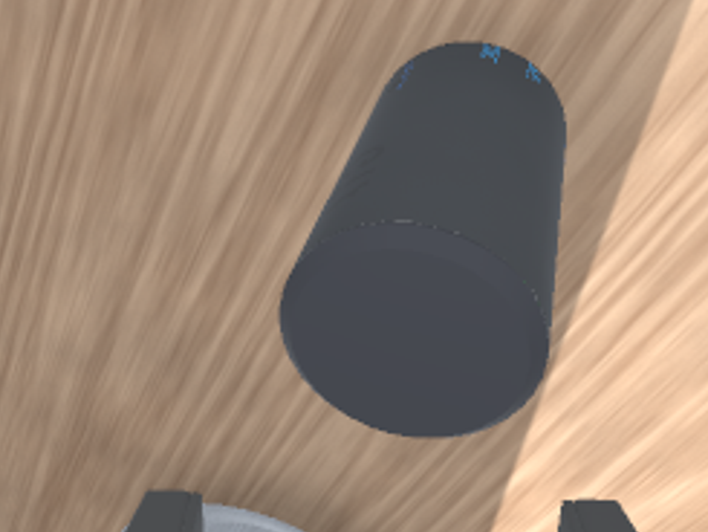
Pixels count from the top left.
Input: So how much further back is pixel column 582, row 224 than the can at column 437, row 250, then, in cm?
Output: 12.5 centimeters
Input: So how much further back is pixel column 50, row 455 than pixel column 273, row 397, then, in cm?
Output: 6.7 centimeters
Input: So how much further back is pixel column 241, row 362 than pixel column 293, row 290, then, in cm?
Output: 18.8 centimeters
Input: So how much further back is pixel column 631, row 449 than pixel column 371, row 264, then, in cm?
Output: 17.5 centimeters
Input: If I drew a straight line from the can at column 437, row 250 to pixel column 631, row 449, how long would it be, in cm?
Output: 22.1 centimeters
